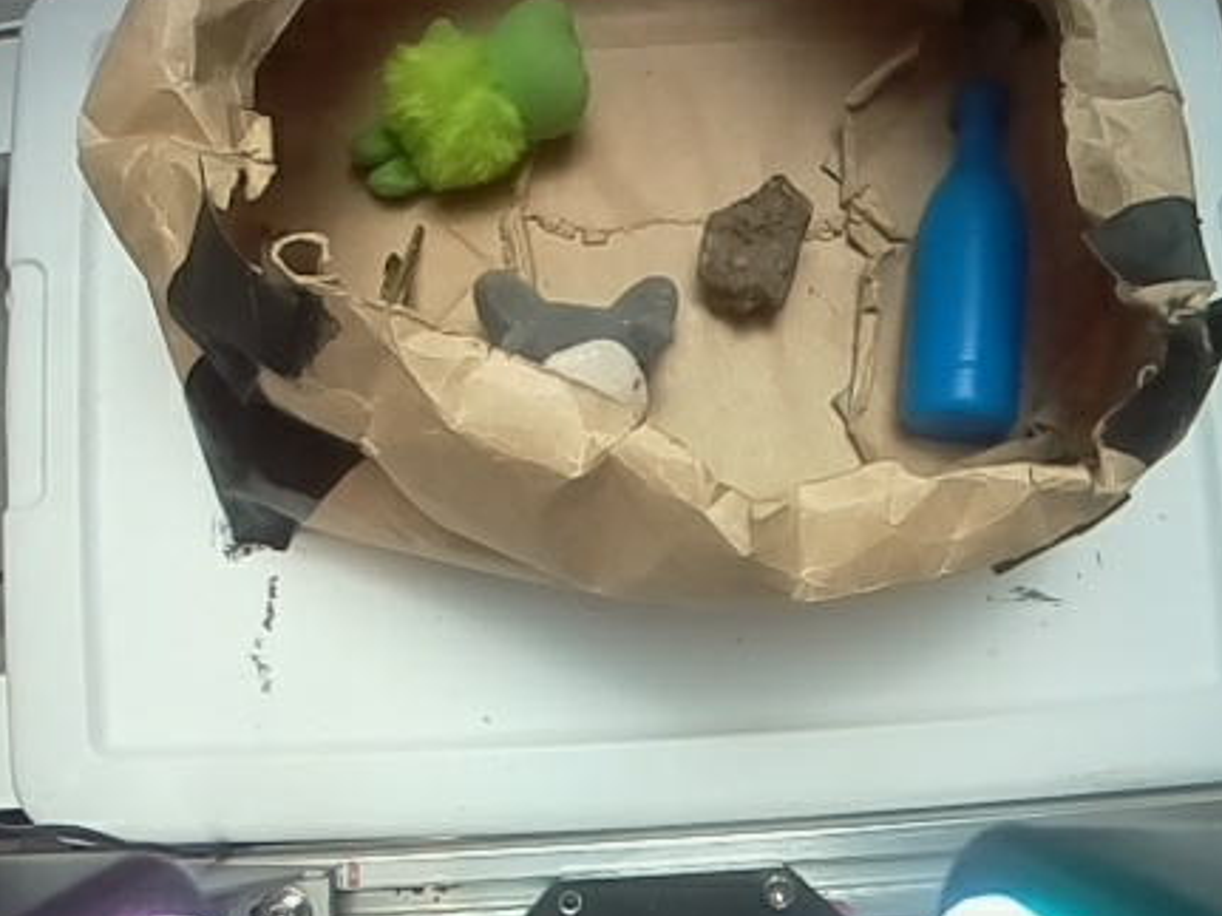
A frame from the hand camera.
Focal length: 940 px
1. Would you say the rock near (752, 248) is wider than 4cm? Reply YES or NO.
NO
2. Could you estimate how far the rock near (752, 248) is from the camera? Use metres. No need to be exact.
0.28
